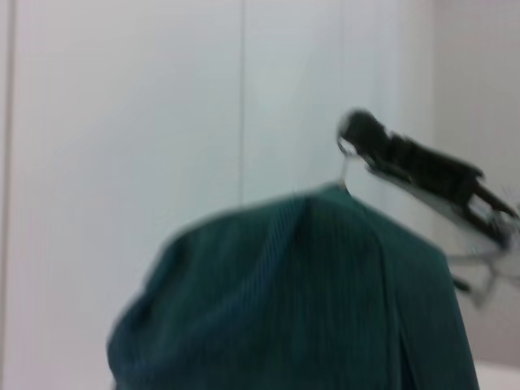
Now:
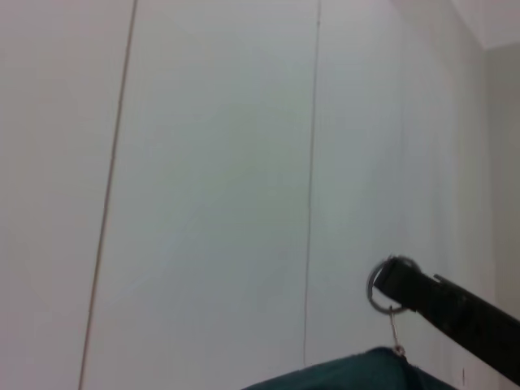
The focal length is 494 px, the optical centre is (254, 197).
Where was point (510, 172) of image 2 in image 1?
[455, 72]
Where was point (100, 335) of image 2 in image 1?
[24, 218]
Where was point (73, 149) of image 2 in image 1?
out of view
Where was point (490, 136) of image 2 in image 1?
[438, 36]
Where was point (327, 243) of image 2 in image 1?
[265, 137]
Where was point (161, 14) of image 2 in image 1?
out of view
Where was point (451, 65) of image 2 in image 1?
out of view
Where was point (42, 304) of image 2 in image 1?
out of view
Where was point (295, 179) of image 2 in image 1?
[229, 71]
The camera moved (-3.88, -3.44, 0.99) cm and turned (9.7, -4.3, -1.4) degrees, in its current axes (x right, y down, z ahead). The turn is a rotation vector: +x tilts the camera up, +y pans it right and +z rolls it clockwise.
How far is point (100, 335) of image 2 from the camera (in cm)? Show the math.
Match in image 1: (24, 218)
Lens distortion: small
With the camera's turn undone = (24, 218) rotated by (-9.7, 4.3, 1.4) degrees = (62, 296)
Shift in y = 296 - 335 = -39 px
Pixels from centre = 296 - 197 = 99 px
Depth = (focal length * move down - pixels from centre * move ahead) / shift = (494 * (-3.44) - 99 * 0.99) / (-39) = (-1699.36 - 98.01) / (-39) = -1797.37 / (-39) = 46.1 cm
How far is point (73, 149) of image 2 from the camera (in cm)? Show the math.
Match in image 1: out of view, so can't triangulate
Estimated depth ≈ 45.4 cm
